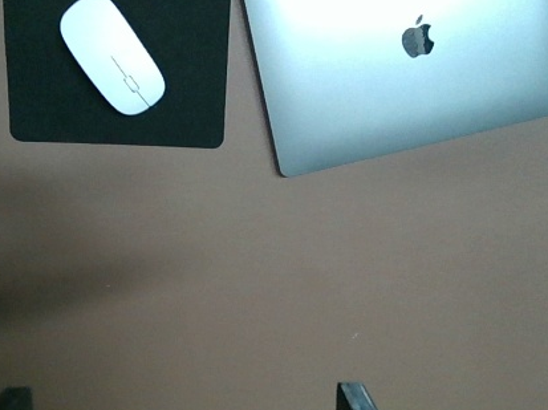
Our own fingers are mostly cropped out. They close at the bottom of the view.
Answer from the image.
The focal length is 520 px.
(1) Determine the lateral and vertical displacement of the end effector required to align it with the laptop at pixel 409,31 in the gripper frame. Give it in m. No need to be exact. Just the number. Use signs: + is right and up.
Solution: [0.19, 0.19]
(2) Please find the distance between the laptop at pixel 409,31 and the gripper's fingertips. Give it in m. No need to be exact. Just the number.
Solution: 0.43
